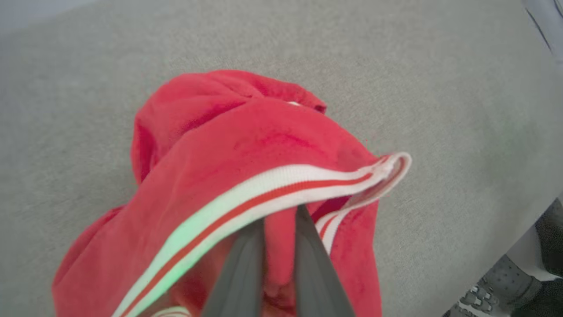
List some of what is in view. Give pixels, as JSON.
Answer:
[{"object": "garment", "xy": [246, 145]}]

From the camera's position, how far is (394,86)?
235 millimetres

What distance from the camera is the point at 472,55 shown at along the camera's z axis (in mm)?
271

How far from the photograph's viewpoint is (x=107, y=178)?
174 millimetres

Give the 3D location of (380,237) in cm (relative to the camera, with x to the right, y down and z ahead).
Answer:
(9.7, 8.6, 21.0)

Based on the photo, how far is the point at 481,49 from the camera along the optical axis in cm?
27.8

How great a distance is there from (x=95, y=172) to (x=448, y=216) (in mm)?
349

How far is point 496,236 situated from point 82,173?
17.24 inches

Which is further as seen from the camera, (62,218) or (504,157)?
(504,157)

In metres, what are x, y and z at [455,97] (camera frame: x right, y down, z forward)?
(0.209, -0.064, 0.253)

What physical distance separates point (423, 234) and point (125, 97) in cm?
32.2

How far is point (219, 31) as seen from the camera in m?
0.22

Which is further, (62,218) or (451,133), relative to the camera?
(451,133)

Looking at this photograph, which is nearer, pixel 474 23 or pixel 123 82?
pixel 123 82

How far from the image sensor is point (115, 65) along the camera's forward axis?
0.20 m

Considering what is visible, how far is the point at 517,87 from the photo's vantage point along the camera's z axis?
0.28 meters

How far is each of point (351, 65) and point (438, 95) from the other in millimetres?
113

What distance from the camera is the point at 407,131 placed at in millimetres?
230
